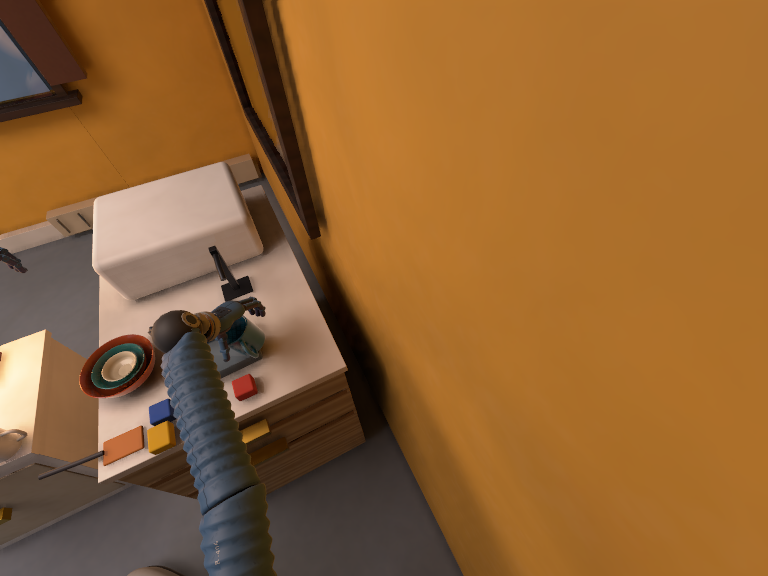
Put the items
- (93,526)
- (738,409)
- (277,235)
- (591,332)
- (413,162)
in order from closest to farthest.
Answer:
1. (738,409)
2. (591,332)
3. (413,162)
4. (277,235)
5. (93,526)

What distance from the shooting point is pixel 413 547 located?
4.522 feet

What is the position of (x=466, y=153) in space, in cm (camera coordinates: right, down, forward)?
(7.1, -11.5, 29.6)

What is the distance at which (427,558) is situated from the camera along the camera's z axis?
135.6 cm

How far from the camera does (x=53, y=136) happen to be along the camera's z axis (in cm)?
216.2

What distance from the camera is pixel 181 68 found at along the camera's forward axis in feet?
7.250

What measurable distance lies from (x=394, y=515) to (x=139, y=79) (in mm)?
2833

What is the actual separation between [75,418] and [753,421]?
1.839m

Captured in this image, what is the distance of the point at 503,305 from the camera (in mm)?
335

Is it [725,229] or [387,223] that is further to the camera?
[387,223]

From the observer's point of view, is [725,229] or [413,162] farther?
[413,162]

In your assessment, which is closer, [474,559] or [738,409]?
[738,409]

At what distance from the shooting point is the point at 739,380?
0.553 ft

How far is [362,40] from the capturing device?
389 millimetres

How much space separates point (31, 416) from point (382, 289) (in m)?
1.300

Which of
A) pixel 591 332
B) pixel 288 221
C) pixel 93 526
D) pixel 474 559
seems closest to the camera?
pixel 591 332

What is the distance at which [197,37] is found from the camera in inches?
84.17

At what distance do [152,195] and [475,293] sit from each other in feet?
3.908

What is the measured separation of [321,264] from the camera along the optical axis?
1.647 metres

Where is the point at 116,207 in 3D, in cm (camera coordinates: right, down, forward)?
(-85.7, -25.8, 110.7)

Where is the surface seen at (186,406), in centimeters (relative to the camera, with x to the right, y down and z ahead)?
(-32.5, 19.5, 56.9)

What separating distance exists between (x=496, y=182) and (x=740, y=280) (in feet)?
0.531

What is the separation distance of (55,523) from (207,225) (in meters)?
1.535
